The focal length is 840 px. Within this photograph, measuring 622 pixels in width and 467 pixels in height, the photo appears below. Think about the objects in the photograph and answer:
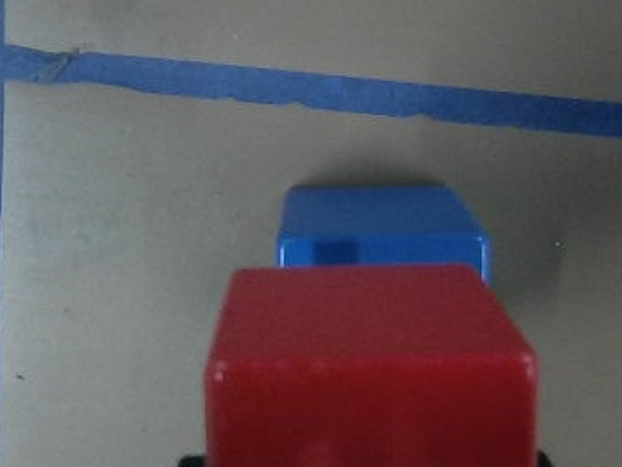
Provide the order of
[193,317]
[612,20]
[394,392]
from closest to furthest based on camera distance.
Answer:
[394,392]
[612,20]
[193,317]

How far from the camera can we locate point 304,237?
194 mm

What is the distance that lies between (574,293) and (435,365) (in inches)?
5.26

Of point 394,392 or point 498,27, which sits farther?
point 498,27

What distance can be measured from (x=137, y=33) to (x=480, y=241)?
0.358 ft

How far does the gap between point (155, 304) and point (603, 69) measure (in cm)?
14.4

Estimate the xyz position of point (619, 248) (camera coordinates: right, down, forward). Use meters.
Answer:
(0.089, 0.004, 0.244)

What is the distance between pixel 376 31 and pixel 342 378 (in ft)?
0.416

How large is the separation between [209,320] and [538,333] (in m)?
0.098

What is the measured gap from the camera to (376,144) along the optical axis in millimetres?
236

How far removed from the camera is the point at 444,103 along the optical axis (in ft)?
0.762

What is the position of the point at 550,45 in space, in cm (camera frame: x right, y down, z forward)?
(6.6, -5.2, 22.8)

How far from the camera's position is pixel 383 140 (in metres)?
0.236

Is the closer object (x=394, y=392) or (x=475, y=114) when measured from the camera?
(x=394, y=392)

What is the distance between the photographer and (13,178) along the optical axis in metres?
0.239

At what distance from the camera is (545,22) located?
0.227 meters

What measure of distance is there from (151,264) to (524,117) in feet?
0.377

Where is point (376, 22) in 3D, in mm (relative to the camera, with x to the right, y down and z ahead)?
(18, -58, 227)

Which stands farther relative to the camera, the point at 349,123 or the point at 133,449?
the point at 133,449

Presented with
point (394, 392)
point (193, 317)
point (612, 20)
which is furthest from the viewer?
point (193, 317)

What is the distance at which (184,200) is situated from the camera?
241 mm

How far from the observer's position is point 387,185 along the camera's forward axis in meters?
0.239

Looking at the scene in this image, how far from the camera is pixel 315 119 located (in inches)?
9.21
